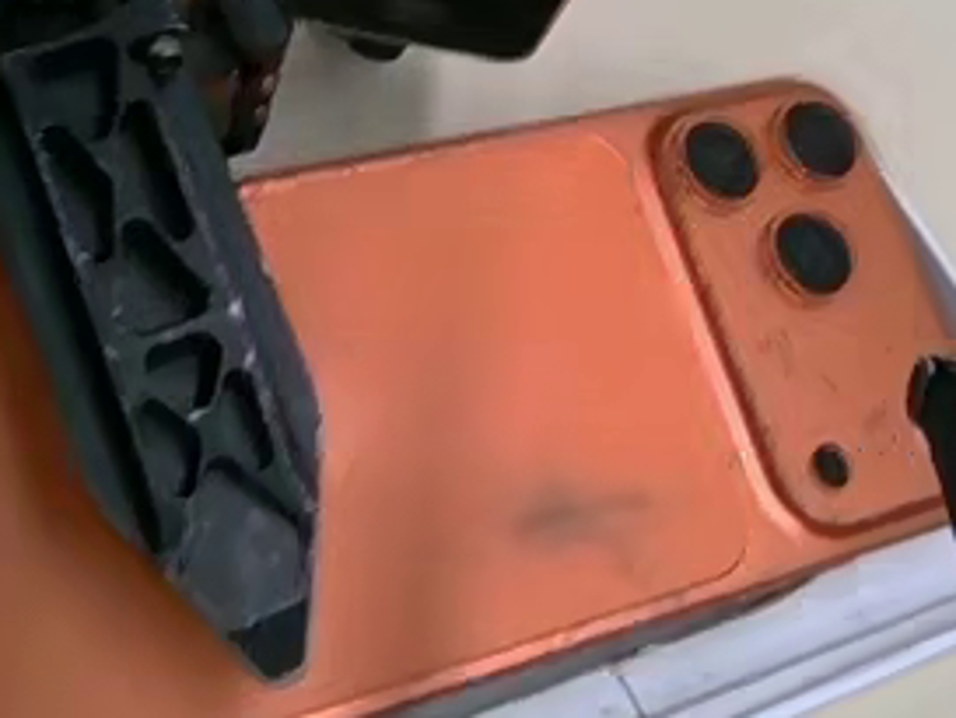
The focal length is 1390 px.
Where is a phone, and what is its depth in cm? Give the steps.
Pixel: (614, 344)
Edge pixels: (377, 158), (479, 681)
Apparent size = √((479 - 377)² + (681 - 158)²) = 533 px
True size ≈ 7.3 cm
Distance from the camera = focal length × true size / apparent size = 1390 × 7.3 / 533 = 19.0 cm
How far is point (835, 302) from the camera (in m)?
0.20
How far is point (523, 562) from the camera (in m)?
0.18
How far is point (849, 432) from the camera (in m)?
0.19
